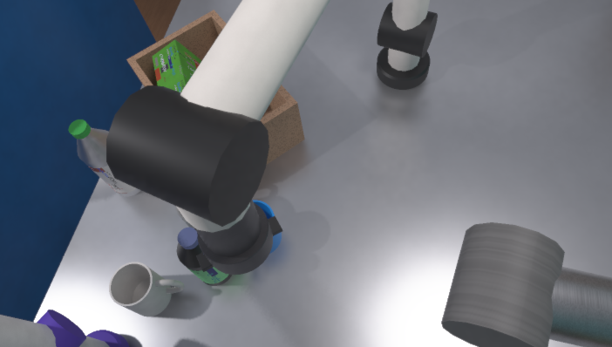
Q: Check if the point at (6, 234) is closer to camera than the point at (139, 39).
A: Yep.
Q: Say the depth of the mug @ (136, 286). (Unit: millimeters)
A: Approx. 800 mm.
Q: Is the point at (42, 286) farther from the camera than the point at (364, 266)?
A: Yep.
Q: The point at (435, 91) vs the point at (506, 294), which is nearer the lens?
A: The point at (506, 294).
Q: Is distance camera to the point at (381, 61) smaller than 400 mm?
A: Nope.
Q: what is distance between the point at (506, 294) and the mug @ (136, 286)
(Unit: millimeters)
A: Approx. 681 mm.
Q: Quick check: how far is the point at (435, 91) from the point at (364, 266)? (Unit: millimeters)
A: Approx. 389 mm.
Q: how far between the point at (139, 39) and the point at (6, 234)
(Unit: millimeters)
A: Approx. 762 mm.
